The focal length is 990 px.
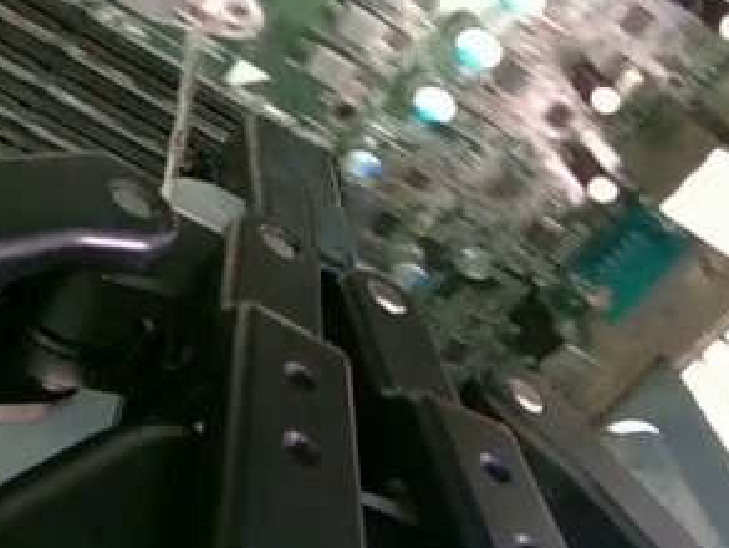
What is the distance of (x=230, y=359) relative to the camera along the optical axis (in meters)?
0.09

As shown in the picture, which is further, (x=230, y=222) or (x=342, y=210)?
(x=342, y=210)

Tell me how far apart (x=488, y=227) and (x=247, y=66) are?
0.07m

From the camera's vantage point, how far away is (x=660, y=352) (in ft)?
0.76

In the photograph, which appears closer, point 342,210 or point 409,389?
point 409,389

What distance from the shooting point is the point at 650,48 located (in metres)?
0.22

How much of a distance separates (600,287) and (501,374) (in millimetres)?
131

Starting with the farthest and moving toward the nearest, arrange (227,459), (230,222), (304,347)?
(230,222)
(304,347)
(227,459)

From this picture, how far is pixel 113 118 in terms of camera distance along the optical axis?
0.694ft

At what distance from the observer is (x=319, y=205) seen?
0.14m

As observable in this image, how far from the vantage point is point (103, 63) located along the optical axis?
8.07 inches

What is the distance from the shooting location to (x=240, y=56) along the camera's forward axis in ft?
0.69

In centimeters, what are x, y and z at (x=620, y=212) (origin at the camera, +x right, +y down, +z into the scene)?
(5.8, -1.4, 24.2)

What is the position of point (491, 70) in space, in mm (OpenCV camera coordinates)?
(27, -44, 220)

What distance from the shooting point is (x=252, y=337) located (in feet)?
0.31

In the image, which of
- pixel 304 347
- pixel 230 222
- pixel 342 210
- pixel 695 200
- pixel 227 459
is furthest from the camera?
pixel 695 200

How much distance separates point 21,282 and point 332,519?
45mm

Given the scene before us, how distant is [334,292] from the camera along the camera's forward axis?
0.12m

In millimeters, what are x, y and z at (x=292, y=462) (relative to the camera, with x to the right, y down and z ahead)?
(-6, 15, 80)

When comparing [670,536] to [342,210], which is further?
[342,210]

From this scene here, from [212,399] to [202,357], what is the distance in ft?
0.04

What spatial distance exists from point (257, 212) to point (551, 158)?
4.99 inches

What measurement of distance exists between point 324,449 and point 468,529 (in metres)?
0.01
